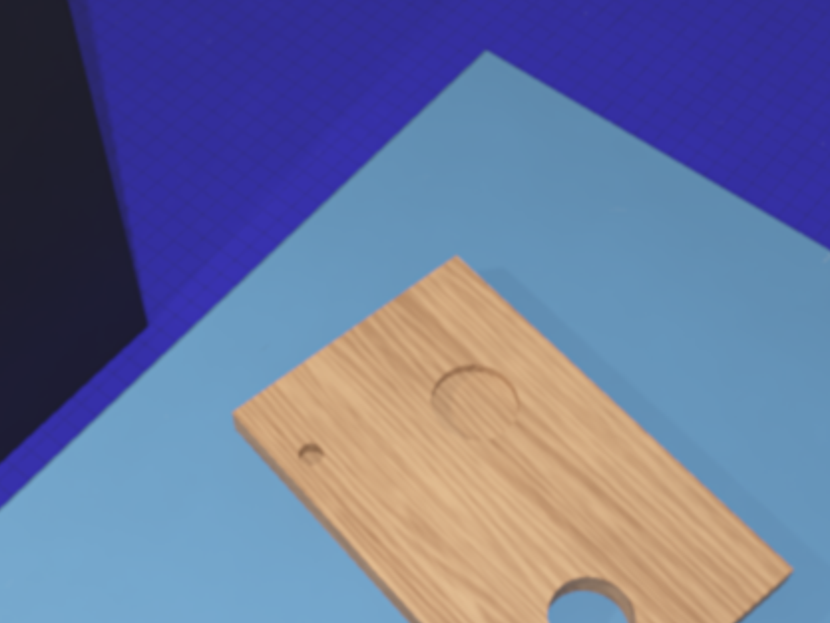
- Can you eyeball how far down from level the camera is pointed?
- 56°
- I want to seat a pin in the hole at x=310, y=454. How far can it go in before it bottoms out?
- 0.7 cm
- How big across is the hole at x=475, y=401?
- 3.6 cm
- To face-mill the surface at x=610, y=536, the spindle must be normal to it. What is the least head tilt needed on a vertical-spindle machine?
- 0°
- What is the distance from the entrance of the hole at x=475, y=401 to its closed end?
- 0.6 cm
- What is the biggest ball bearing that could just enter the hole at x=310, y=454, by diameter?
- 1.0 cm
